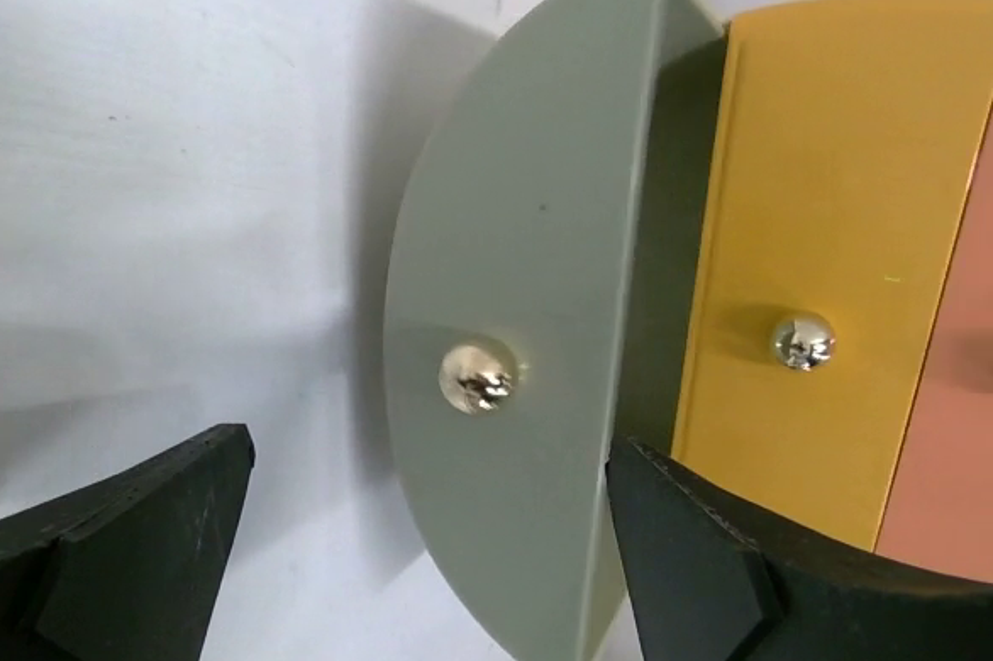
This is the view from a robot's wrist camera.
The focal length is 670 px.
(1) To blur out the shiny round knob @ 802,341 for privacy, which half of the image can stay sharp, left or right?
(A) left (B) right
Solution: (A)
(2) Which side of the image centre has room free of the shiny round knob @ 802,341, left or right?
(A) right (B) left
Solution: (B)
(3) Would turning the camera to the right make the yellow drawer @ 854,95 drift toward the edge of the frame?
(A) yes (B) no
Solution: (B)
